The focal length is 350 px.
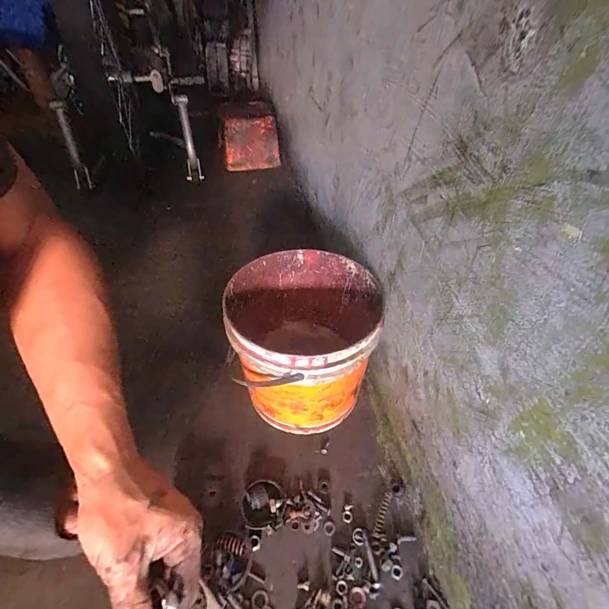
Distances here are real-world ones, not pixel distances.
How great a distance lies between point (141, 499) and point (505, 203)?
12.82 inches

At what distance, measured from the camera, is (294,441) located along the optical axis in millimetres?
487

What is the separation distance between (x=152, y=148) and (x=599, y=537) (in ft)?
4.942

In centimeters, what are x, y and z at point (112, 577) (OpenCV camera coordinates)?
(-13.0, 18.5, 23.4)

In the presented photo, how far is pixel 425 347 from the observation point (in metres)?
0.350

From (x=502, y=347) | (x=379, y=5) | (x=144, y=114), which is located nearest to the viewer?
(x=502, y=347)

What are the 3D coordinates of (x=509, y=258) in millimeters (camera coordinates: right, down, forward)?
(131, -30, 222)

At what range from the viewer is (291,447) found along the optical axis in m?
0.481

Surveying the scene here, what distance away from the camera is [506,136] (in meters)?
0.214

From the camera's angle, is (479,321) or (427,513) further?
(427,513)

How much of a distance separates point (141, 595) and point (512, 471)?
272 millimetres

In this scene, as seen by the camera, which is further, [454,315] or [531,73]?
[454,315]

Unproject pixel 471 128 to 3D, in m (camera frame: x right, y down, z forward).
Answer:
(0.117, -0.124, 0.244)

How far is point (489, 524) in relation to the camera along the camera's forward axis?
0.276 meters

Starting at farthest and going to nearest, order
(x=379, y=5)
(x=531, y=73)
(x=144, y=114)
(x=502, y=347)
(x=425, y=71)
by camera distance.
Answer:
(x=144, y=114)
(x=379, y=5)
(x=425, y=71)
(x=502, y=347)
(x=531, y=73)

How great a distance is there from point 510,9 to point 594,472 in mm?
267

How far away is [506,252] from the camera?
0.735 feet

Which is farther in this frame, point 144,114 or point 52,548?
point 144,114

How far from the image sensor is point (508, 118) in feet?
0.696

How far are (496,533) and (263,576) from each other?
0.805 feet

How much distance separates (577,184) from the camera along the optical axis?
0.563 feet

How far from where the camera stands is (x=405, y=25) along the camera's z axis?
346 mm

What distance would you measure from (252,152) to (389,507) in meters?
1.064
